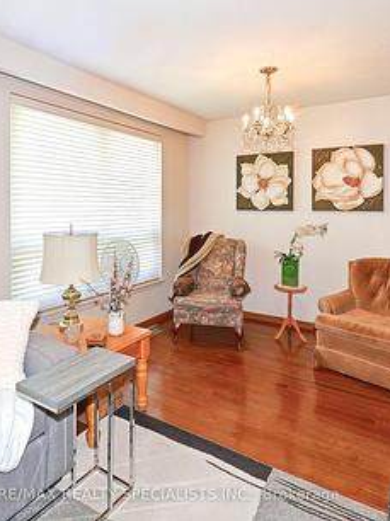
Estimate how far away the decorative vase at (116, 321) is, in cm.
252.7
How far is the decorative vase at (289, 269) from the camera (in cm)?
394.5
